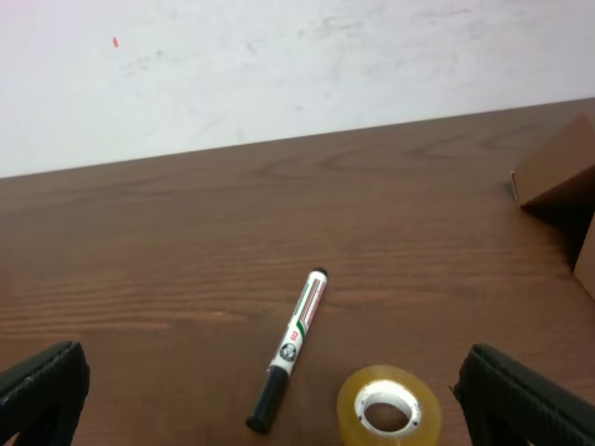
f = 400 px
Distance and direction, both horizontal and vertical, from the gripper's aim to the black-capped white marker?
Answer:
Right 1 centimeter, then down 13 centimeters.
How far does the hand have to reach forward to get level with the tape roll?
Answer:
10 centimeters.
What is the forward (approach-axis) distance from the jaw tips to the black-capped white marker?
Answer:
12 centimeters.
